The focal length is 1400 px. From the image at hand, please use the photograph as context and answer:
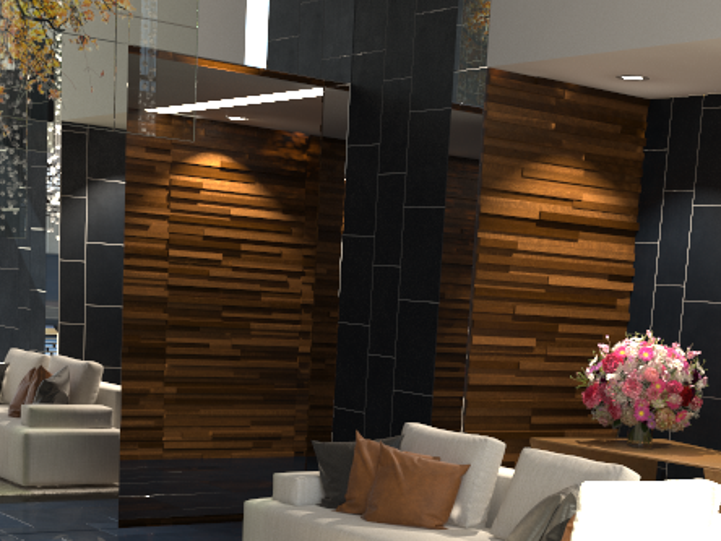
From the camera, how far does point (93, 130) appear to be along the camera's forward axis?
8428 millimetres

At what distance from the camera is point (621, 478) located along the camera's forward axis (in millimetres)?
5982

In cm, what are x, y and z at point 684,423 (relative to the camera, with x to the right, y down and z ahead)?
(185, 86, 794)

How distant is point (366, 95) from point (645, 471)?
2949 mm

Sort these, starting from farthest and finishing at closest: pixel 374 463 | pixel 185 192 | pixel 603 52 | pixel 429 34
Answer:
pixel 185 192 → pixel 429 34 → pixel 603 52 → pixel 374 463

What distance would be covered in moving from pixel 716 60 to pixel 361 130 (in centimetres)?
258

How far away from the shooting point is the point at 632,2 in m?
7.37

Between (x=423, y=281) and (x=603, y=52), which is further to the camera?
(x=423, y=281)

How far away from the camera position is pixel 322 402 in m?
9.51

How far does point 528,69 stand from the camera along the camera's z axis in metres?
8.23

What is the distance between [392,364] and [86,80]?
8.51ft

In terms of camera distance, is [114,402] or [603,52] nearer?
[603,52]

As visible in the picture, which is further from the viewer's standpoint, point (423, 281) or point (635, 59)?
point (423, 281)

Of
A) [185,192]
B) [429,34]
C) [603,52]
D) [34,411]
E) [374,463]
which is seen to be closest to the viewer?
[374,463]

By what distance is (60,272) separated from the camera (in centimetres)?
831

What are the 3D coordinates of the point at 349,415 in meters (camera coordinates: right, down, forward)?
(-0.07, 0.94, 9.23)

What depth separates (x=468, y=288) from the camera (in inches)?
327

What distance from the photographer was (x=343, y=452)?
280 inches

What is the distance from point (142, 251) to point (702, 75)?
17.6 ft

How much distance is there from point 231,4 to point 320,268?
1.75m

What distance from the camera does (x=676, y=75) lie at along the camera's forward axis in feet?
26.4

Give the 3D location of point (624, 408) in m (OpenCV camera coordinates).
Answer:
(1.49, 0.77, 7.89)

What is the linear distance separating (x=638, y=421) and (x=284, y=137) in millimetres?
5549
